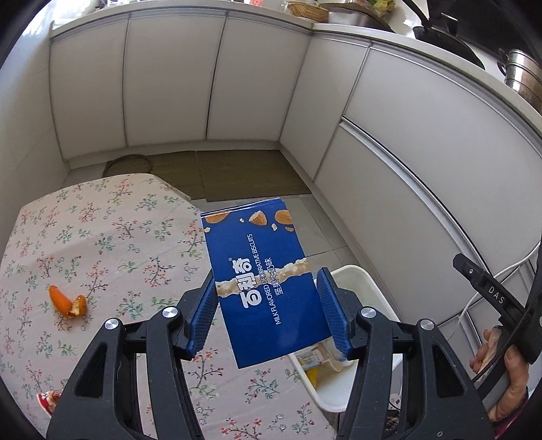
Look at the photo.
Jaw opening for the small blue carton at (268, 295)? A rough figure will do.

Roughly 5 centimetres.

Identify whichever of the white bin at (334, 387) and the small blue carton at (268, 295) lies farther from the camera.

The white bin.

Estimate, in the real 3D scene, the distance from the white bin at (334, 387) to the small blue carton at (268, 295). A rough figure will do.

Roughly 40 centimetres.

